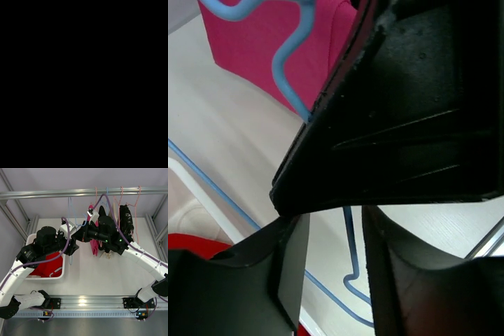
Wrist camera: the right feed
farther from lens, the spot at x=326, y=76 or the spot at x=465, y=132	The spot at x=326, y=76
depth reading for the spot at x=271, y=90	44.8 cm
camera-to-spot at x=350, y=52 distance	8.0 cm
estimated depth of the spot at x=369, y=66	7.4 cm
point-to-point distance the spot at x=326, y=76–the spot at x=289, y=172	22.7 cm
